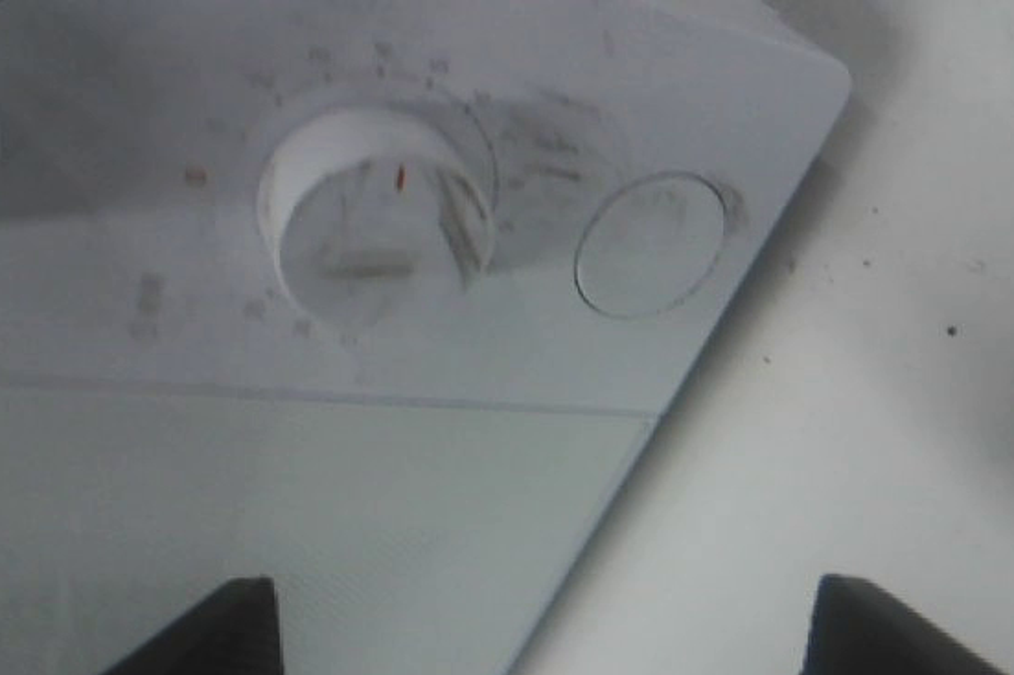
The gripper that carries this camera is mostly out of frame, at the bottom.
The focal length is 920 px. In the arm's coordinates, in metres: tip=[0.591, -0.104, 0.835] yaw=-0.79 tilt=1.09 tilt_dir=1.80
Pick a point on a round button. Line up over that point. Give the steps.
Round button: at (650, 243)
Where the gripper would land: (983, 608)
Offset right in the picture ~ -0.041 m
Offset up in the picture ~ 0.073 m
Picture right, in the arm's axes = (cos(yaw), sin(yaw)) = (cos(-0.79), sin(-0.79)) = (0.704, -0.710)
Picture up, in the arm's axes = (-sin(yaw), cos(yaw)) = (0.710, 0.704)
Move = offset right * picture right + offset up * picture up = -0.041 * (0.704, -0.710) + 0.073 * (0.710, 0.704) = (0.023, 0.081) m
New position = tip + move = (0.591, -0.104) + (0.023, 0.081) = (0.614, -0.023) m
Length of the move = sqrt(0.023**2 + 0.081**2) = 0.084 m
Lined up already (within 0.02 m)? 0.084 >= 0.02, so no
